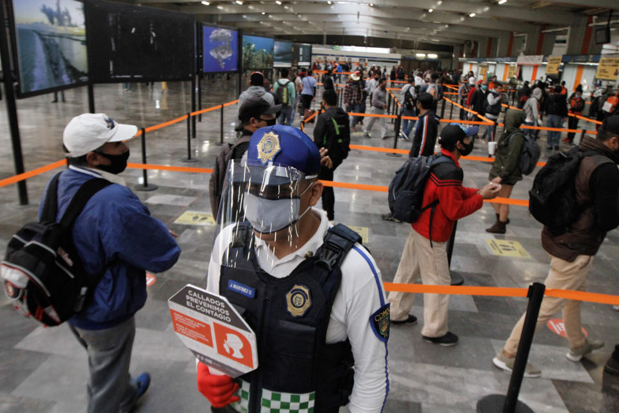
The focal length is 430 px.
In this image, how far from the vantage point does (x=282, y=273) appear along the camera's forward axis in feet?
4.93

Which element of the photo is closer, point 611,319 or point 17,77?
point 611,319

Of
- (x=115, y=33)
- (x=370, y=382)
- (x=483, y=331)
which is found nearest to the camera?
(x=370, y=382)

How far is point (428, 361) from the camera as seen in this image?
3.67 metres

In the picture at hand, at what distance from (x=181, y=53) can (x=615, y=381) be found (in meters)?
10.8

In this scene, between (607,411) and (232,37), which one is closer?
(607,411)

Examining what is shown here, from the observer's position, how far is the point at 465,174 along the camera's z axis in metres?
9.66

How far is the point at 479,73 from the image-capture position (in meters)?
44.2

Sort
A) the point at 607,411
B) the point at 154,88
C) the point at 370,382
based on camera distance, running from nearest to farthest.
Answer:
the point at 370,382, the point at 607,411, the point at 154,88

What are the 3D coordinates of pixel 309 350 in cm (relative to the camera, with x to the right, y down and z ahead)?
(0, 49, 147)

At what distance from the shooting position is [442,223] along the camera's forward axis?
356cm

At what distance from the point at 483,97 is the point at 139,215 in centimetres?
1394

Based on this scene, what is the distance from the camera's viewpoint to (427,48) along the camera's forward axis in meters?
67.8

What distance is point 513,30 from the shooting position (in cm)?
3506

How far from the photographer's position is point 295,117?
1664 cm

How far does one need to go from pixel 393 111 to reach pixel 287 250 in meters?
17.9

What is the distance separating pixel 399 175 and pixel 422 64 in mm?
59558

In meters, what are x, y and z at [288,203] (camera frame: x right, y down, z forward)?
(-0.07, -0.01, 1.43)

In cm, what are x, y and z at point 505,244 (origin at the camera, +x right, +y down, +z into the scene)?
(282, 55, 615)

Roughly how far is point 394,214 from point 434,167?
0.51 metres

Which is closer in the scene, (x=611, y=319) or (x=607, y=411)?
(x=607, y=411)

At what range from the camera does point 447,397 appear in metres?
3.28

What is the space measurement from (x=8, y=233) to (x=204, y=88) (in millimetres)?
22878
